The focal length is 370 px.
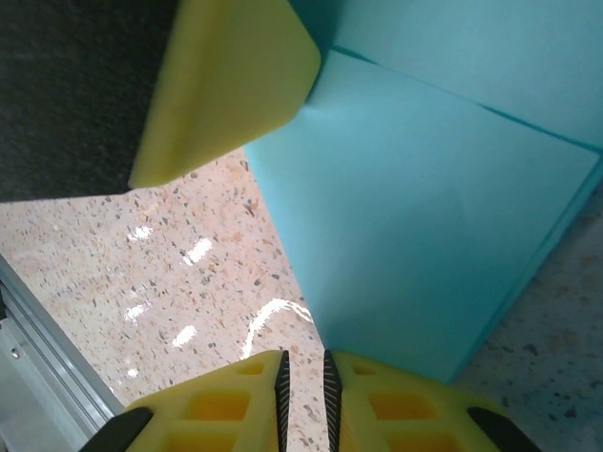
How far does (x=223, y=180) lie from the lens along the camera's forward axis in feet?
0.341

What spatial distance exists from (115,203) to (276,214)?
83 millimetres

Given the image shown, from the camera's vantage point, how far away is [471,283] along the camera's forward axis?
70mm

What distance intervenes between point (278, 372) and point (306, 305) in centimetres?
2.5

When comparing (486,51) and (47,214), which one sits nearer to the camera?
(486,51)

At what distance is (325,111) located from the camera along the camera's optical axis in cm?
7.7

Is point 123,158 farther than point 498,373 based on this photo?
No

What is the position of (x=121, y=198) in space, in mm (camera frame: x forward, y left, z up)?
(141, 68, 10)

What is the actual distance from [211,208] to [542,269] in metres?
0.084

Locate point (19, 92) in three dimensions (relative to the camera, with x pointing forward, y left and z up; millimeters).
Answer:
(40, 30, 14)

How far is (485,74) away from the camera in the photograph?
60 mm

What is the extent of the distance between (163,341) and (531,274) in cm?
14.2

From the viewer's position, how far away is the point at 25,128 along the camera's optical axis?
4.2 cm

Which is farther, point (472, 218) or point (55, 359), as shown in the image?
point (55, 359)

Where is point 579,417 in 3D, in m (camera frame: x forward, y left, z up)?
(0.067, -0.051, -0.035)

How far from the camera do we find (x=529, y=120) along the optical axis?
0.190ft

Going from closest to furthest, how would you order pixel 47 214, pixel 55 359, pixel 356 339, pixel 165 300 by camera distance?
pixel 356 339 < pixel 165 300 < pixel 47 214 < pixel 55 359

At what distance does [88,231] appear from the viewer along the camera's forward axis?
0.552 ft

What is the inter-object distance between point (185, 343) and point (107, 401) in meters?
0.133

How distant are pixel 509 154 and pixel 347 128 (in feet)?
0.098

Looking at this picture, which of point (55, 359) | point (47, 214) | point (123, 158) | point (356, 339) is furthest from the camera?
point (55, 359)

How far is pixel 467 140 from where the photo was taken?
0.063m

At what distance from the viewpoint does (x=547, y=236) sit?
2.38 inches
